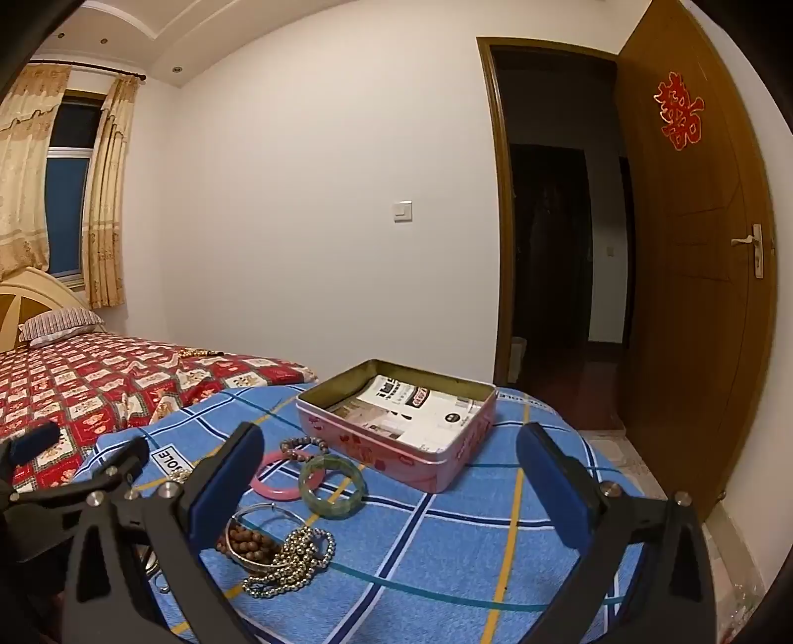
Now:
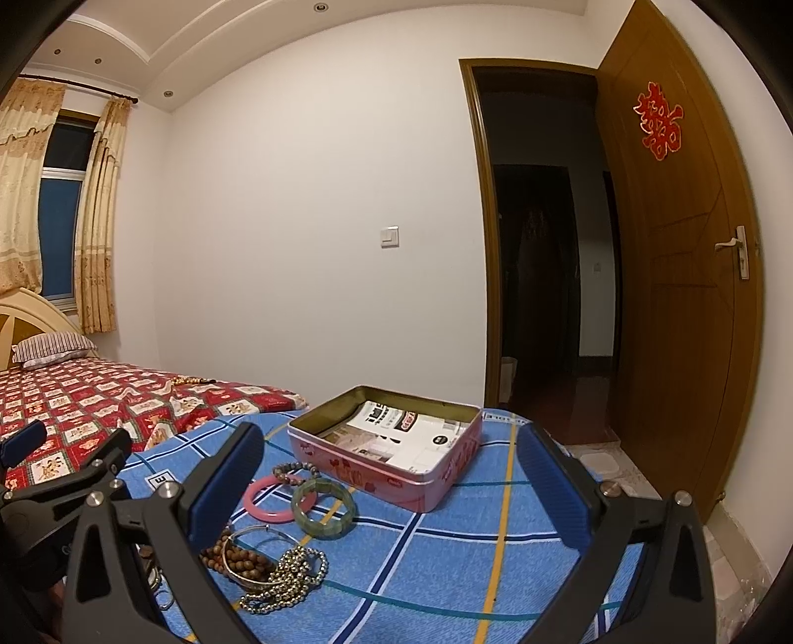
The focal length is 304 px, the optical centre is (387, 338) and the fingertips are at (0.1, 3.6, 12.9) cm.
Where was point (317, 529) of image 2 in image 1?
[324, 508]
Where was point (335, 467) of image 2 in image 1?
[344, 443]
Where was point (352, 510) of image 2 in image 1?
[361, 488]
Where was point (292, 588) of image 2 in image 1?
[297, 571]
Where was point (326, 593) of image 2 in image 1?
[332, 576]
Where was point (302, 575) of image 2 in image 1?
[308, 558]
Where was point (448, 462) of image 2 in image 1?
[461, 442]
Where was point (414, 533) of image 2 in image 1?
[424, 514]
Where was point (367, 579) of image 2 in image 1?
[375, 562]
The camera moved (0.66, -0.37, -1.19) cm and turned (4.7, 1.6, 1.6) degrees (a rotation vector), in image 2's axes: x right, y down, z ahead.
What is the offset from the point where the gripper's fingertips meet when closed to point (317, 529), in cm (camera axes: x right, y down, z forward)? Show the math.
In image 1: (324, 508)
Lens distortion: too large to triangulate
Depth by eye ≈ 21.5 cm
Right of the camera ≈ -5.9 cm
Down from the camera ≈ 16.2 cm
From the fingertips = (right, down, depth) - fingertips = (-5.9, 16.2, 21.5) - (0.1, 3.6, 12.9) = (-6.0, 12.6, 8.6) cm
Between the fingers? no
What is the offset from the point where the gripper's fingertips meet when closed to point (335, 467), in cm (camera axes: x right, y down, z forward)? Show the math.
In image 1: (344, 443)
Lens distortion: small
With the camera's turn undone = (344, 443) rotated by (-4.7, -1.6, -1.6) degrees = (337, 474)
Shift in y = 474 - 467 = 7 px, too small to triangulate
Depth by eye ≈ 30.8 cm
Right of the camera ≈ -5.7 cm
Down from the camera ≈ 14.2 cm
From the fingertips = (right, down, depth) - fingertips = (-5.7, 14.2, 30.8) - (0.1, 3.6, 12.9) = (-5.8, 10.6, 17.9) cm
Between the fingers? no
